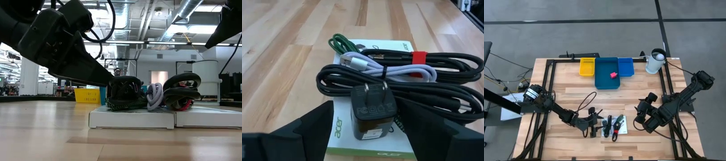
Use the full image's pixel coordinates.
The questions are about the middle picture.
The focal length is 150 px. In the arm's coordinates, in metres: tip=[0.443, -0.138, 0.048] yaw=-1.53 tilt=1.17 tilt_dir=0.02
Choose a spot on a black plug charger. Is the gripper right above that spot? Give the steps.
Black plug charger: pixel (373, 111)
Where the gripper would land: (368, 107)
Offset right in the picture ≈ 0.002 m
Offset up in the picture ≈ -0.007 m
Picture right, in the arm's axes = (cos(yaw), sin(yaw)) = (cos(-1.53), sin(-1.53)) = (0.041, -0.999)
Picture up, in the arm's axes = (-sin(yaw), cos(yaw)) = (0.999, 0.041)
Move = offset right × picture right + offset up × picture up = 0.002 × (0.041, -0.999) + (-0.007) × (0.999, 0.041) = (-0.007, -0.002) m
New position = tip + move = (0.443, -0.138) + (-0.007, -0.002) = (0.436, -0.140) m
Distance to move = √((-0.007)² + (-0.002)²) = 0.007 m
Lined up (within 0.02 m)? 0.007 < 0.02, so yes
